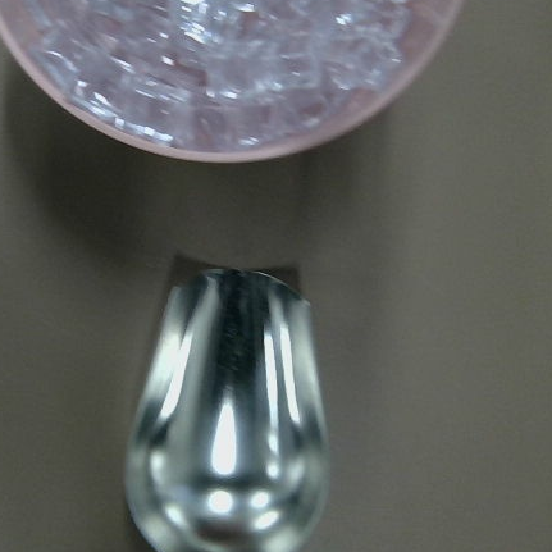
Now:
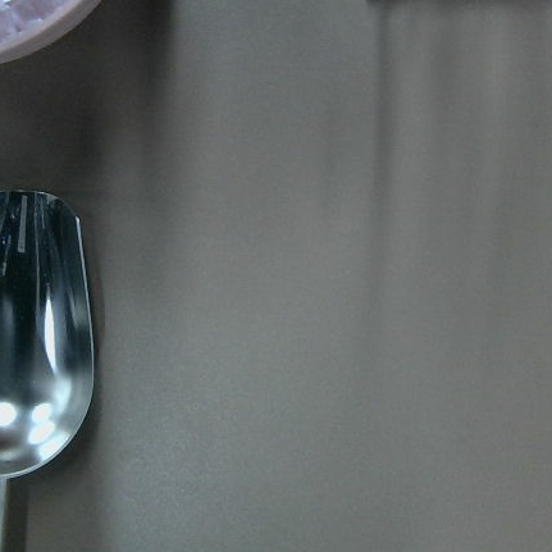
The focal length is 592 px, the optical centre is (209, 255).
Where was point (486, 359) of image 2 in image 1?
out of view
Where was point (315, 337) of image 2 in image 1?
[525, 420]
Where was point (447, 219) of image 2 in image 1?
out of view
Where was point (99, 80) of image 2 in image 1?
[314, 159]
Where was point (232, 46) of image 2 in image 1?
[445, 128]
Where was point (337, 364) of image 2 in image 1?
[546, 448]
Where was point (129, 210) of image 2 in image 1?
[341, 289]
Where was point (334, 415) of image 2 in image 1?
[543, 501]
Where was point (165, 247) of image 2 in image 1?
[376, 327]
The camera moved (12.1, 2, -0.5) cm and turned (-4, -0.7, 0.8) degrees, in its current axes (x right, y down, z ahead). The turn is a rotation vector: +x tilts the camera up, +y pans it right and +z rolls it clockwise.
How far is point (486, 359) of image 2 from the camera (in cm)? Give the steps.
In image 1: out of view, so can't triangulate
Depth by eye: about 34.2 cm
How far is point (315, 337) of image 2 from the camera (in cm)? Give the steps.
In image 1: (525, 420)
Lens distortion: small
With the camera's turn undone = (525, 420) rotated by (4, 0.7, -0.8) degrees = (531, 373)
Disparity in x = 531 - 315 = 216 px
Pixels from centre = 531 - 209 = 322 px
Depth = (focal length * move right - pixels from centre * move ahead) / disparity = (592 * 12.1 - 322 * (-0.5)) / 216 = (7163.2 - (-161)) / 216 = 7324.2 / 216 = 33.9 cm
